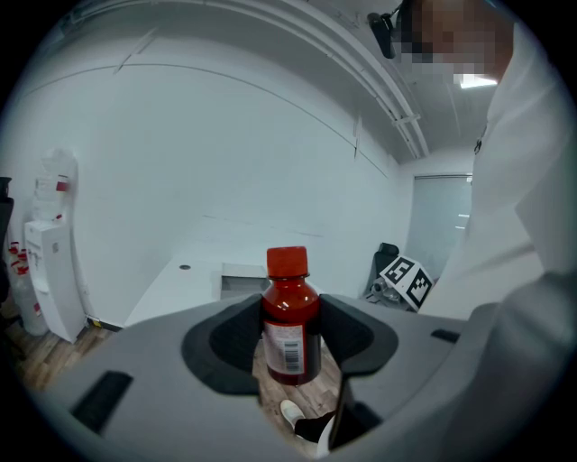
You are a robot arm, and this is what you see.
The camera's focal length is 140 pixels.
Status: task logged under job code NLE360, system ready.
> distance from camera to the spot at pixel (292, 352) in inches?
~3.0 inches.
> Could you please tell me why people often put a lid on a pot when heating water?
A lid traps heat and steam, so the water boils sooner and less energy is used.
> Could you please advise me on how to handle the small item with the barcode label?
Hold it upright with a gentle but steady grip, and keep its cap tightly closed.
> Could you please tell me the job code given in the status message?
The job code is NLE360.
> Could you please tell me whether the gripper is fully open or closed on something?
The gripper is closed around a small bottle.
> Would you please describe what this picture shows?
A gripper holds a small red bottle with an orange cap in a white room with a water dispenser, a white table and a person standing close by on the right.
